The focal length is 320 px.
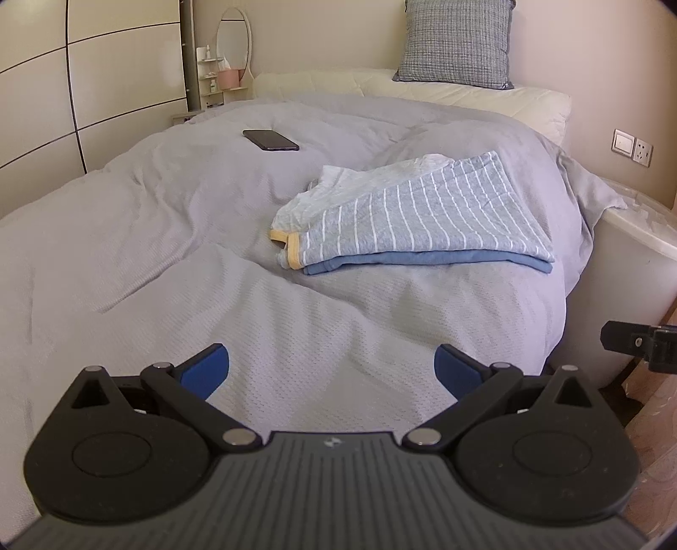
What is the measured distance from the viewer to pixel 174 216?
1.621ft

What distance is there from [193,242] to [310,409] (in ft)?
1.10

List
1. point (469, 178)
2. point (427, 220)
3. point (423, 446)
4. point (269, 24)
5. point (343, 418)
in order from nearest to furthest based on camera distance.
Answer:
point (423, 446), point (343, 418), point (427, 220), point (469, 178), point (269, 24)

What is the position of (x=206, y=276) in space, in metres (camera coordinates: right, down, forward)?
(-0.152, -0.005, 0.343)

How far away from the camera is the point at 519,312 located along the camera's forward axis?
25.4cm

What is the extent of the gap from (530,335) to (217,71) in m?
1.97

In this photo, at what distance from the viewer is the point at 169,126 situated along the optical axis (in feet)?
5.51

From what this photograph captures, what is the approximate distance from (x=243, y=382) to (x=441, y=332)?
0.16m

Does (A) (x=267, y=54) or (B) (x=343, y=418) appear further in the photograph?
(A) (x=267, y=54)

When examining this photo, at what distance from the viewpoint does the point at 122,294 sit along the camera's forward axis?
335 mm

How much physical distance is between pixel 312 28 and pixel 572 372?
5.231 ft

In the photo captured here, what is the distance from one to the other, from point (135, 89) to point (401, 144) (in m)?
1.81

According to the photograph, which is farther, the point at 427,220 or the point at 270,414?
the point at 427,220

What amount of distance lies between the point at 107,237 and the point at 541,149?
37.93 inches

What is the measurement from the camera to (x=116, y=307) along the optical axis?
304mm

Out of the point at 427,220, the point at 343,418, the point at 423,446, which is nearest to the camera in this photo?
the point at 423,446

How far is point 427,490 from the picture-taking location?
0.05 metres

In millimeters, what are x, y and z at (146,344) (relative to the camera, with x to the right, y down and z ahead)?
(-180, 59, 254)

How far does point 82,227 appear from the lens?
1.731 ft

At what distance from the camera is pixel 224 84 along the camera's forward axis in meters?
1.48

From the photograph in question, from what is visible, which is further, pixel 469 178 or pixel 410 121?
pixel 410 121

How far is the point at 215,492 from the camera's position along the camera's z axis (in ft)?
0.15

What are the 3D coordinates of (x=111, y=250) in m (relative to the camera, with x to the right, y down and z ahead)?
(-0.381, -0.052, 0.430)
